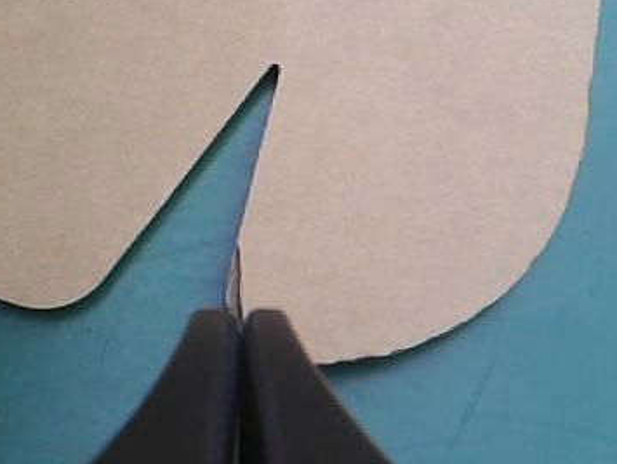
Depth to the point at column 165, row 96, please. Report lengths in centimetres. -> 26.1
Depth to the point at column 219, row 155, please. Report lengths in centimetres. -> 25.7
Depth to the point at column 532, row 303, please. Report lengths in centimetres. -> 25.6
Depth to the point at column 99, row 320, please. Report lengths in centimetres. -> 23.5
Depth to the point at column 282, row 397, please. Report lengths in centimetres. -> 9.5
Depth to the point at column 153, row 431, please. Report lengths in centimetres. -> 8.7
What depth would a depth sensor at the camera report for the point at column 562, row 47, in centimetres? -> 28.9
